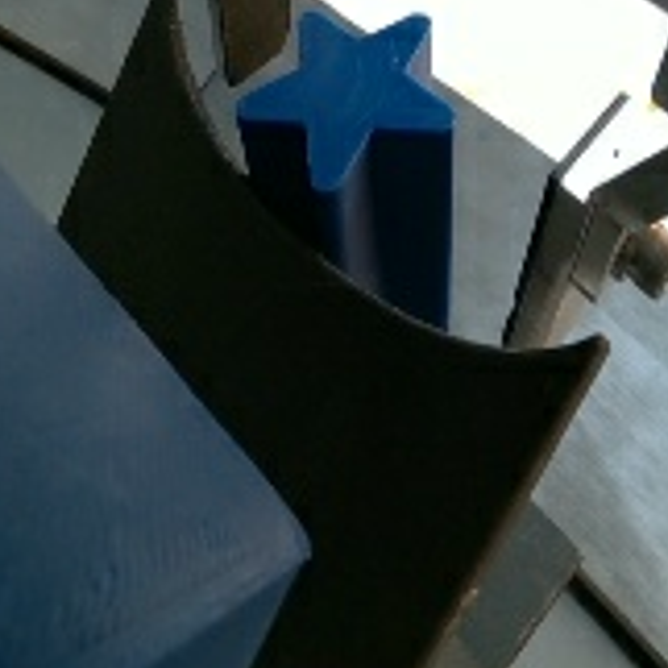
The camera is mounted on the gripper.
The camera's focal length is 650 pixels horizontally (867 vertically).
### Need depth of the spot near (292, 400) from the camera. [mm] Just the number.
119

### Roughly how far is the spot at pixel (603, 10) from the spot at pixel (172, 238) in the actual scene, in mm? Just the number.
532

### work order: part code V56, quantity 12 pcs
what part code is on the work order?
the part code is V56.

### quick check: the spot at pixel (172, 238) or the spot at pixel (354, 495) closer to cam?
spot at pixel (354, 495)

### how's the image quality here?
a bit blurry, with a blown-out bright area

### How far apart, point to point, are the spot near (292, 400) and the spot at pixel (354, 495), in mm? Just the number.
18

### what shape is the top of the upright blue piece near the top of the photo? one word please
star

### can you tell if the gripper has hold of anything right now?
not clear from this view

